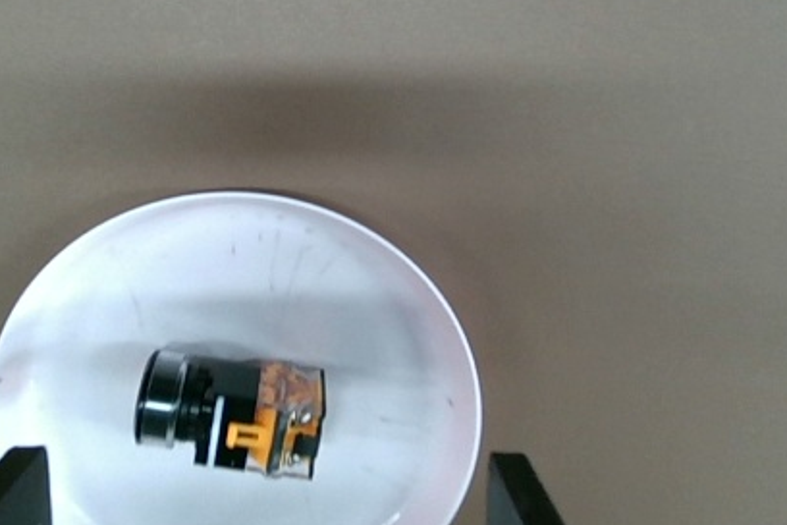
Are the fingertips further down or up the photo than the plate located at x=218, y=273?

down

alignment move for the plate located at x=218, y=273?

28 mm to the left; 17 mm up

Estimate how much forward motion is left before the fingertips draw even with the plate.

about 123 mm

